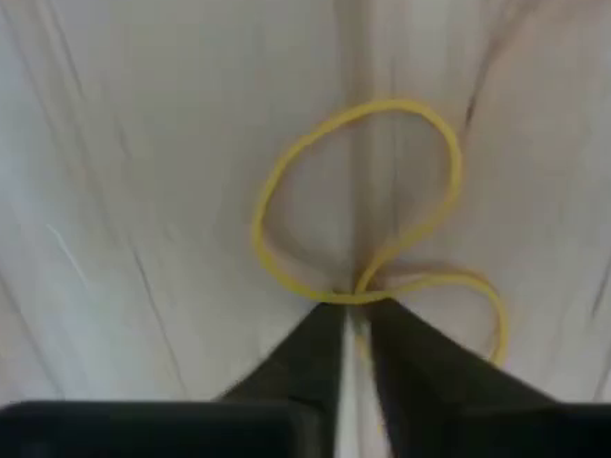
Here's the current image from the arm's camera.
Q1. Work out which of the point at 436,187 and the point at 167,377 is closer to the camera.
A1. Closer: the point at 436,187

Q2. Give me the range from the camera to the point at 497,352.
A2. That's 10.3 cm.

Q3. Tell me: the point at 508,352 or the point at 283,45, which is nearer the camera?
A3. Going with the point at 283,45.

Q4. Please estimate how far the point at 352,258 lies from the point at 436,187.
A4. I'd say 2.1 cm.

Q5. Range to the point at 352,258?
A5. The point at 352,258 sits about 8.9 cm away.

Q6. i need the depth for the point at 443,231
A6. Roughly 8.6 cm from the viewpoint.

